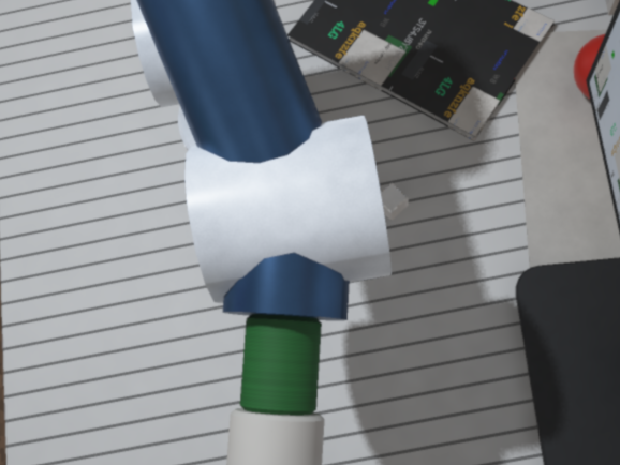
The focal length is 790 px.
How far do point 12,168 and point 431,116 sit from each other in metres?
0.466

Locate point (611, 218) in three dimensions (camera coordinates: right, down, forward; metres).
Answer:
(0.299, -0.014, 0.782)

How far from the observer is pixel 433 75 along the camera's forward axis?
848mm

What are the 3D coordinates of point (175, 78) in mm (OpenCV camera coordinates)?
(-85, -97, 495)

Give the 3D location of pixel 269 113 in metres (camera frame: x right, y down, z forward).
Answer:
(-0.024, -0.073, 0.479)

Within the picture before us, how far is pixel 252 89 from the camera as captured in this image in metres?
0.478

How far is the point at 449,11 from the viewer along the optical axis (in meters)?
0.873

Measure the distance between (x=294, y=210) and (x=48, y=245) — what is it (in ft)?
1.501

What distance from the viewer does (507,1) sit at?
870 millimetres

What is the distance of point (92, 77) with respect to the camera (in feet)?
2.978

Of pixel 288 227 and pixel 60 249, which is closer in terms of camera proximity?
pixel 288 227

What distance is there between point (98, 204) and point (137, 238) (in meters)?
0.063

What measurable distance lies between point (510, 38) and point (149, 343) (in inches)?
19.68

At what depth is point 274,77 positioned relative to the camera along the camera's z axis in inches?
19.04

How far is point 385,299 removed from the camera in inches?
30.73

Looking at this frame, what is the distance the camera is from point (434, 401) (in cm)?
74.1

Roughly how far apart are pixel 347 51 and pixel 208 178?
435 mm

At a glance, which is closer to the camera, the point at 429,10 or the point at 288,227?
the point at 288,227

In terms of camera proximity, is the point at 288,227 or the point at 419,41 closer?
the point at 288,227

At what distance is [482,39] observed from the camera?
0.857 meters

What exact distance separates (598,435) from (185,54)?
49.5 cm
